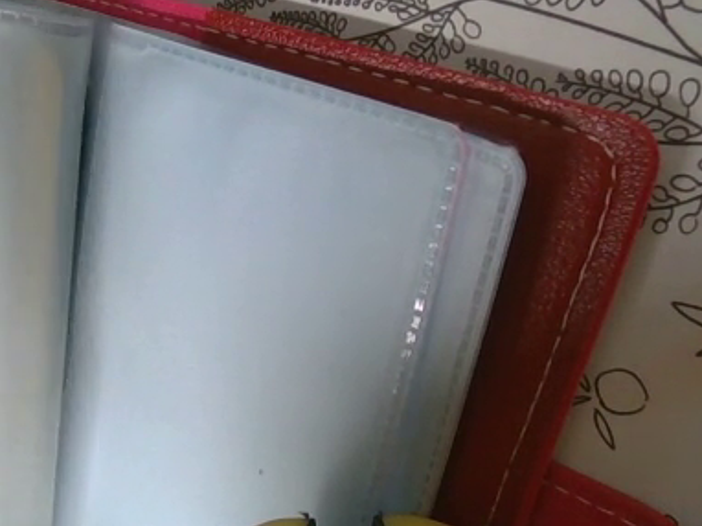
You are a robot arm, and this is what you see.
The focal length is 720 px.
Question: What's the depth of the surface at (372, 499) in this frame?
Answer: 0.089 m

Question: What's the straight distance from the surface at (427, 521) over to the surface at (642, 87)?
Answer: 0.055 m

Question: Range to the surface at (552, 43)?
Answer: 0.081 m

